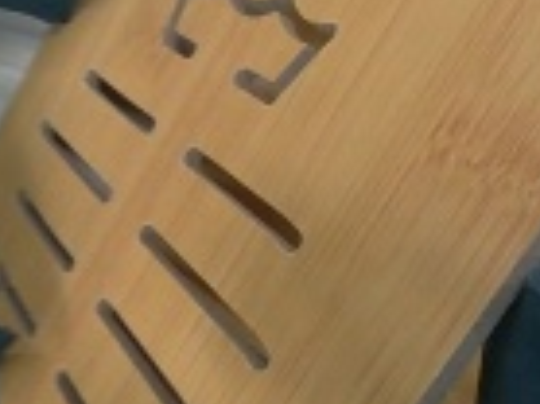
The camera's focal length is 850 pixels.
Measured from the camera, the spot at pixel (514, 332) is 9.2 cm away.
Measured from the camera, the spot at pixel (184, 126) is 13.8 cm away.
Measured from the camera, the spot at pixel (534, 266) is 8.9 cm away.
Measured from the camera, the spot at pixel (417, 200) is 9.4 cm away.
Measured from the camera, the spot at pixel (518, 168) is 8.9 cm away.
